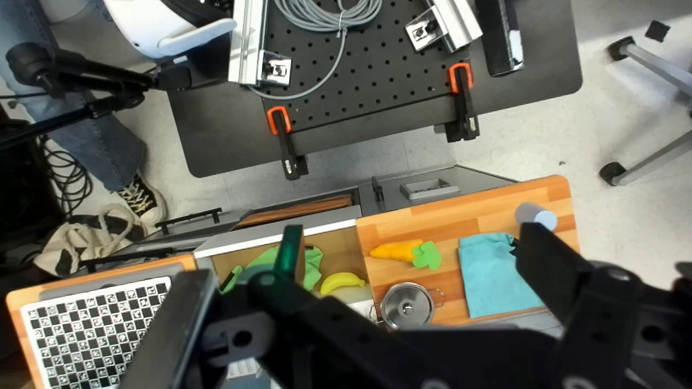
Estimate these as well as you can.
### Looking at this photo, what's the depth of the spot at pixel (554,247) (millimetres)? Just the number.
130

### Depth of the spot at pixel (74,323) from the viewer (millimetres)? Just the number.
770

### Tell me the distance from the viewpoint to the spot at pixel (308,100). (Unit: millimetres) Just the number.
590

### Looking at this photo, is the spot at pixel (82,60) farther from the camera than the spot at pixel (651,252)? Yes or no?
no

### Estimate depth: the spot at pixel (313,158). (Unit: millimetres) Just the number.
1335

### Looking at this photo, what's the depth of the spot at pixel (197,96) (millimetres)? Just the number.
608

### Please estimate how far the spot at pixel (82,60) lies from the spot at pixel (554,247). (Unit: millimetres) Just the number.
510

